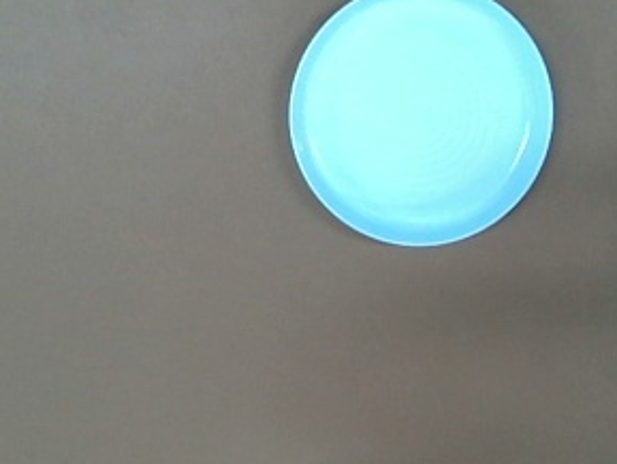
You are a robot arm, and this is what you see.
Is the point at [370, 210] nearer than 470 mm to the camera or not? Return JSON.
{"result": false}
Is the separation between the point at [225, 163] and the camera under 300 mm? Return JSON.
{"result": false}
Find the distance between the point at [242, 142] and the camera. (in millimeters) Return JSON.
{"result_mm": 605}
